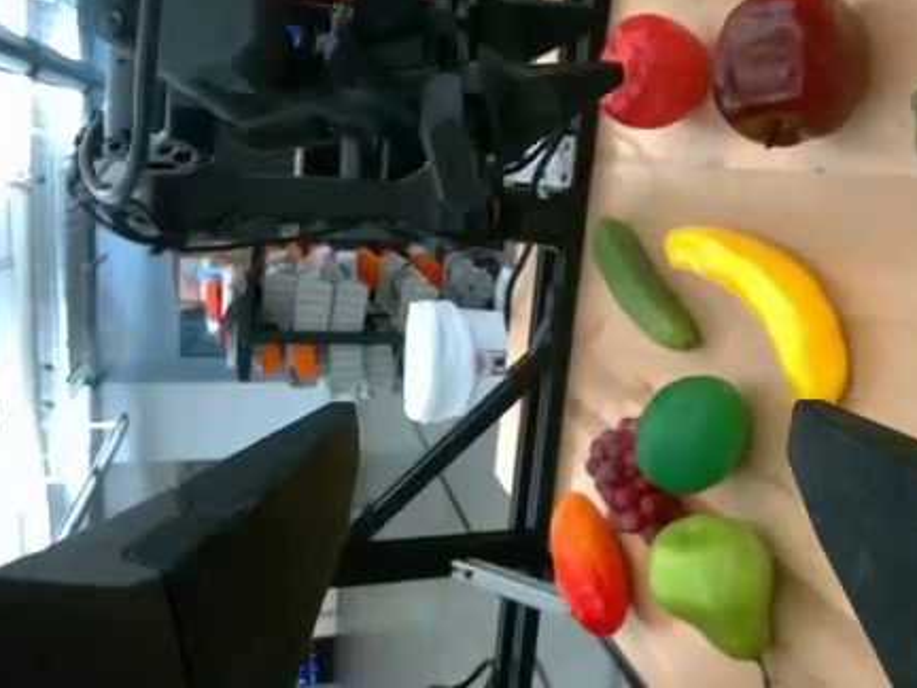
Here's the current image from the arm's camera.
How big is the gap between the gripper tips and the fruit seen at 727,255 (meters)? -> 0.344 meters
Does the end effector need a leftward or rightward shift to align with the pear? -> right
How far is the pear in front of your fingers, counting only the direction they point (meters)? -> 0.225 meters
